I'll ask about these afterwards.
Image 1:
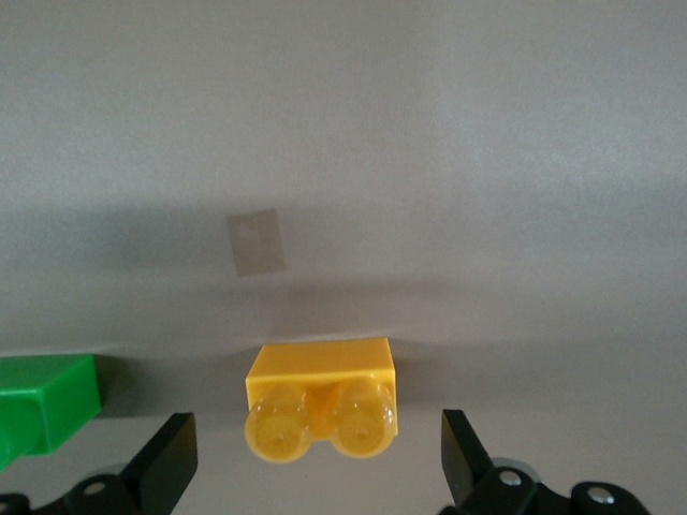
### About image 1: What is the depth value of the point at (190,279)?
20.3 centimetres

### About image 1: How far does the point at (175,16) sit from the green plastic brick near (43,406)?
17.8 centimetres

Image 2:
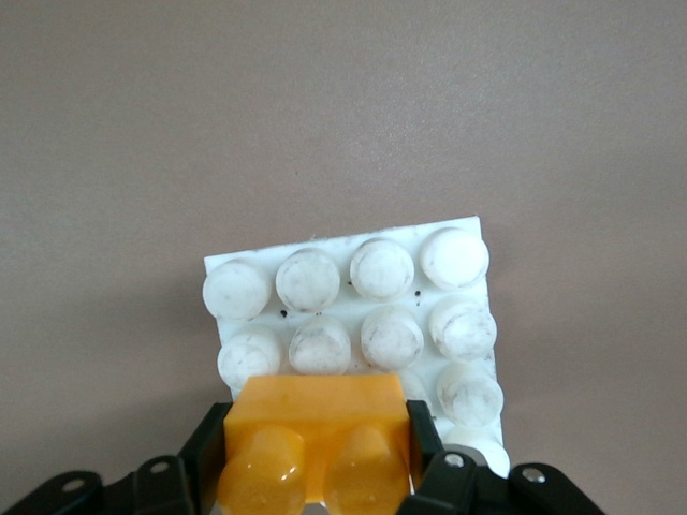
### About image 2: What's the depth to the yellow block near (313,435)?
13.7 centimetres

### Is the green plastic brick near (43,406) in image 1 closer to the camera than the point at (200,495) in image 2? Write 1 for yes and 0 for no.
0

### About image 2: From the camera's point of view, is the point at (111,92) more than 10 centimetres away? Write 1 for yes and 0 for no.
1

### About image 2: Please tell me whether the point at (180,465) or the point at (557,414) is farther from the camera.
the point at (557,414)

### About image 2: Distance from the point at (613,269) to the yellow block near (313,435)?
15.8 centimetres

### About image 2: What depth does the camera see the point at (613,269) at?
19.5 centimetres

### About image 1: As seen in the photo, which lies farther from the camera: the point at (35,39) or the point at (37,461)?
the point at (37,461)

